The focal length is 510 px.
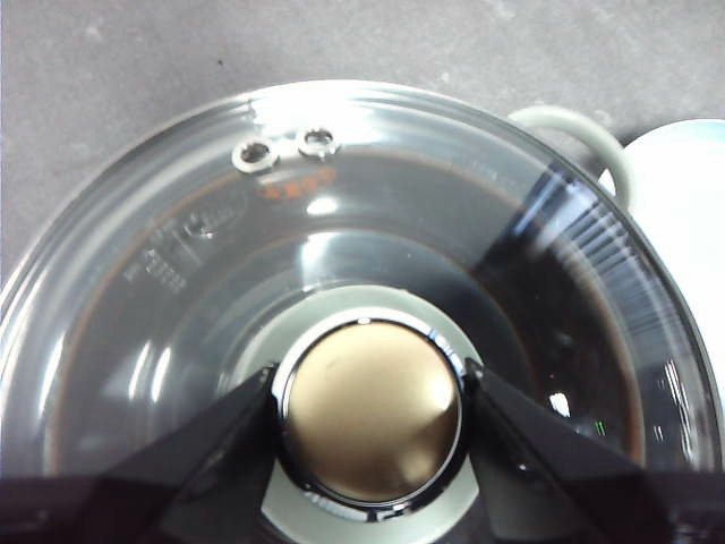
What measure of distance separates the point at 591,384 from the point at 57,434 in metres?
0.167

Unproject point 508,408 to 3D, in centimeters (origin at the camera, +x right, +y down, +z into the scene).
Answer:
(2.7, 2.7, 10.1)

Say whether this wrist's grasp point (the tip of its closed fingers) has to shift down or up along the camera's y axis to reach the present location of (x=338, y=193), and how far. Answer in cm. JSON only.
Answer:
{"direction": "up", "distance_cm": 5.4}

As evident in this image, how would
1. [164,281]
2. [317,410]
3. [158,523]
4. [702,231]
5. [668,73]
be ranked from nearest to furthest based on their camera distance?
[158,523], [317,410], [164,281], [702,231], [668,73]

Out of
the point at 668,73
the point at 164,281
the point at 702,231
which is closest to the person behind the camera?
the point at 164,281

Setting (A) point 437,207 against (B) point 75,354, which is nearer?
(B) point 75,354

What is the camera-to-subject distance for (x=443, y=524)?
0.397 feet

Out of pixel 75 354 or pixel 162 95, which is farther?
pixel 162 95

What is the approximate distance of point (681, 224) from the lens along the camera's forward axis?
34.6 cm

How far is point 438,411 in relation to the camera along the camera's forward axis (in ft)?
0.347

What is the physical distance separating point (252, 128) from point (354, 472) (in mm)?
117

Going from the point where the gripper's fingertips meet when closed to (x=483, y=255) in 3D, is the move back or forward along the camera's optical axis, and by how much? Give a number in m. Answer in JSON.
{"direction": "forward", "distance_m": 0.052}

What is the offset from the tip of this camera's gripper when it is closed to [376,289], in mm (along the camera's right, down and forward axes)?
(2, -22, 6)

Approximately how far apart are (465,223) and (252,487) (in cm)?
11.4

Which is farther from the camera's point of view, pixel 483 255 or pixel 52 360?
pixel 483 255

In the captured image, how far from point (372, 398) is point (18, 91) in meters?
0.369

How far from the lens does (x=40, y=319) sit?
5.81 inches

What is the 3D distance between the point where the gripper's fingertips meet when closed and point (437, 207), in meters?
0.072

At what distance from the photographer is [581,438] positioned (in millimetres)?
91

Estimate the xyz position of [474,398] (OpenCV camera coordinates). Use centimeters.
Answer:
(2.2, 2.7, 11.1)

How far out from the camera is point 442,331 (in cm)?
13.9

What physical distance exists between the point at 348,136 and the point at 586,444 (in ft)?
0.402

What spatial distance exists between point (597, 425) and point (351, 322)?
11.4 centimetres

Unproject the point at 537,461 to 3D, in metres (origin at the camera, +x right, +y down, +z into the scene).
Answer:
(0.027, 0.030, 0.083)

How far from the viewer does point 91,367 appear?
152mm

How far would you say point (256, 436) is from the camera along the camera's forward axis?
0.338ft

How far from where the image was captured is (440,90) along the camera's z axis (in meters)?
0.365
